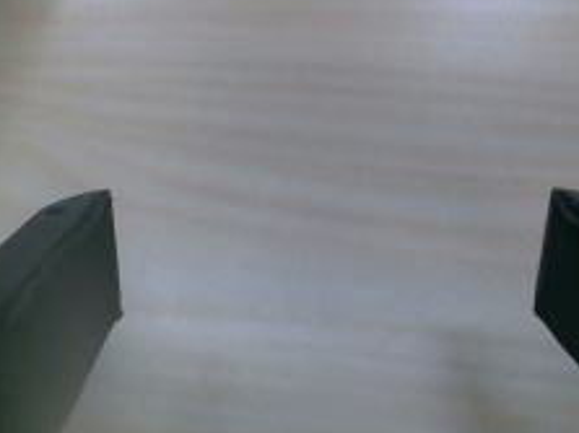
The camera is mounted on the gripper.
From the camera's point of view, is point [219, 14] or point [292, 387] farther away?
Answer:
point [219, 14]
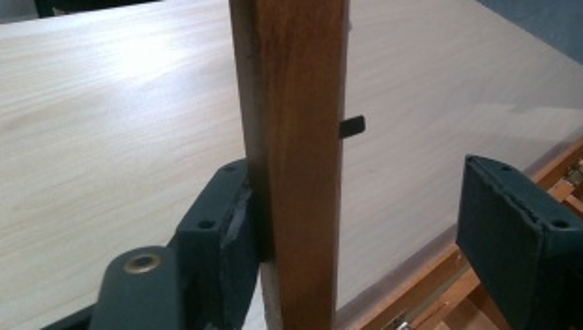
From the camera's point of view, is point [570, 287] or point [255, 216] farther away?
Answer:
point [255, 216]
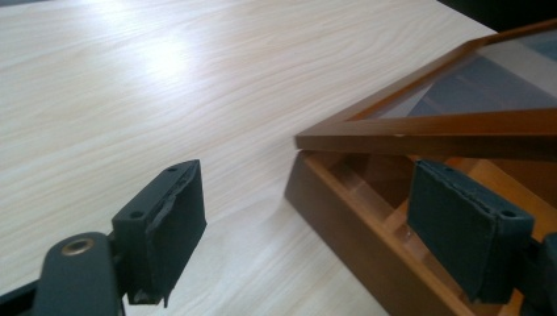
From the camera's point of view, is point [501, 286] or point [29, 178] farther away?
Answer:
point [29, 178]
